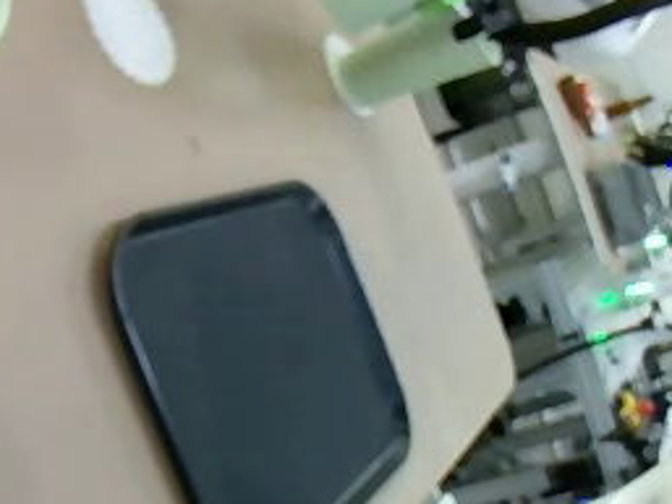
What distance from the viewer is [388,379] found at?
847mm

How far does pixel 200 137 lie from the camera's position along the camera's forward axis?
722 mm

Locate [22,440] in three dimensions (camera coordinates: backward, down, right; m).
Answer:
(-0.460, 0.093, -0.160)

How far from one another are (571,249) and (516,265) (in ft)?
0.654

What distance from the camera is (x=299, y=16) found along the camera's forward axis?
3.224 ft

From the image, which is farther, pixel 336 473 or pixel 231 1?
pixel 231 1

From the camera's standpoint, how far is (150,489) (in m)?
0.532

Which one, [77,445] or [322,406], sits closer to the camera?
[77,445]

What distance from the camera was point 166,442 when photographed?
1.835ft

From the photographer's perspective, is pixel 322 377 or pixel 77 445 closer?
pixel 77 445

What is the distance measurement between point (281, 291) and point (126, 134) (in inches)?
7.32

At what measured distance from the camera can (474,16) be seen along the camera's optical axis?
0.659m

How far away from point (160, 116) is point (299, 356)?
0.212 metres

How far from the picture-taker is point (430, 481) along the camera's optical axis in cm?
87.4

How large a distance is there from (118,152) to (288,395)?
0.728ft

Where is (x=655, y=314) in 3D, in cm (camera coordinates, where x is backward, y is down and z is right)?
(-247.9, 15.5, 86.3)

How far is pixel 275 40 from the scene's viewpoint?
911 millimetres

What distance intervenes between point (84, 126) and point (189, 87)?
0.491 ft

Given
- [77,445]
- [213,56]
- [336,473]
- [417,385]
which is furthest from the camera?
[417,385]

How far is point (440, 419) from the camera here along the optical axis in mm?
945

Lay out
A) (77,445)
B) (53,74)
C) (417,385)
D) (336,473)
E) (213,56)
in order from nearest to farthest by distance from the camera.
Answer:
1. (77,445)
2. (53,74)
3. (336,473)
4. (213,56)
5. (417,385)

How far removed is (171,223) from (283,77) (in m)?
0.305

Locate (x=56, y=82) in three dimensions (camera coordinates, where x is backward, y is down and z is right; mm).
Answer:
(-589, -112, -177)
